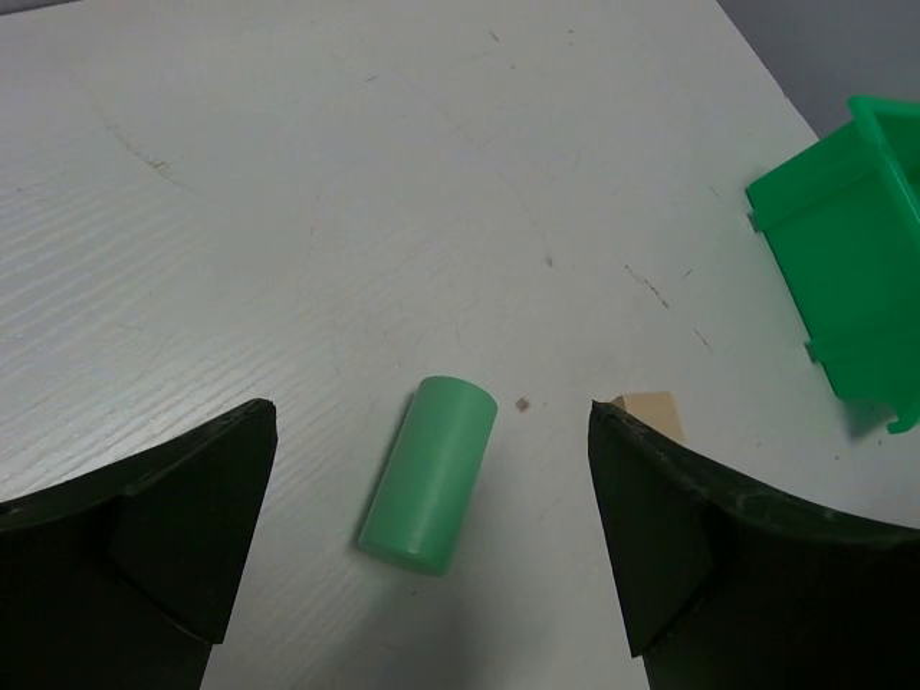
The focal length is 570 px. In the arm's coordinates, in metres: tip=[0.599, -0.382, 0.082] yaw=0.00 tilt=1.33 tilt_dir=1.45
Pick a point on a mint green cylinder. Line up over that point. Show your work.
Mint green cylinder: pixel (430, 473)
Spot straight below the gripper: (362, 455)
Offset right in the picture ≈ 0.016 m
Offset up in the picture ≈ -0.008 m
Picture right, in the arm's axes = (cos(yaw), sin(yaw)) = (cos(0.00), sin(0.00)) = (1.000, 0.000)
Picture up, in the arm's axes = (-sin(yaw), cos(yaw)) = (0.000, 1.000)
Move = offset right × picture right + offset up × picture up = 0.016 × (1.000, 0.000) + (-0.008) × (0.000, 1.000) = (0.016, -0.008) m
New position = tip + move = (0.599, -0.382) + (0.016, -0.008) = (0.615, -0.390) m
Length of the move = √(0.016² + (-0.008)²) = 0.018 m
Lined up before moving (within 0.02 m)? 0.018 < 0.02, so yes
